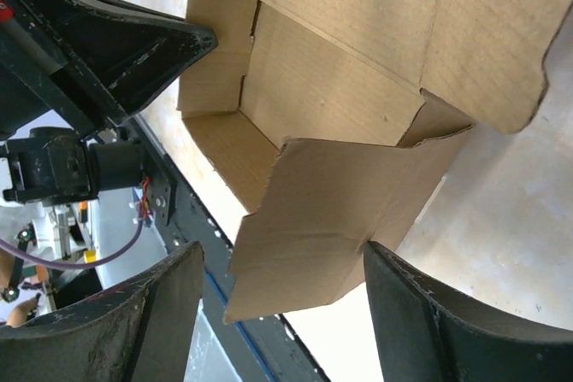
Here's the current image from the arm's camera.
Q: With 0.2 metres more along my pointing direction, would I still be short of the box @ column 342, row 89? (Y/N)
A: N
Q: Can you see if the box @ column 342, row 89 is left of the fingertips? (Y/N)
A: N
